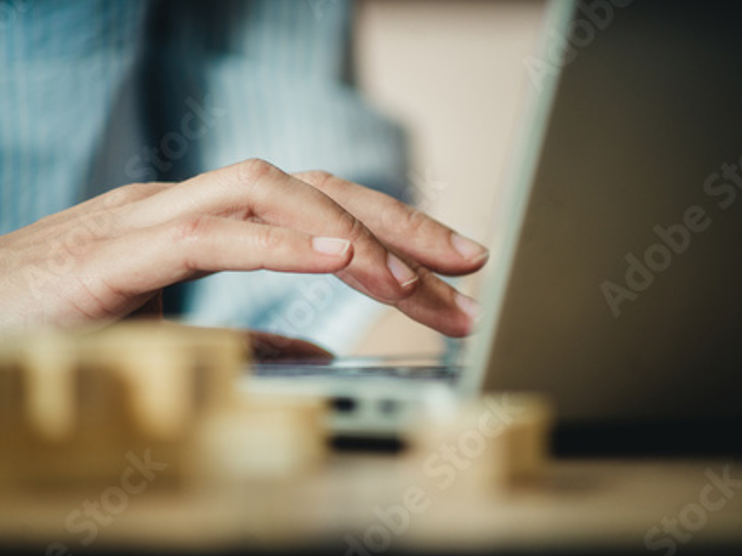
(1) Actual length of the wooden block located at (488,440), please.
Solution: approx. 4 centimetres
(2) Compared to 6 centimetres, is the wooden block located at (488,440) wider? Yes or no?
Solution: no
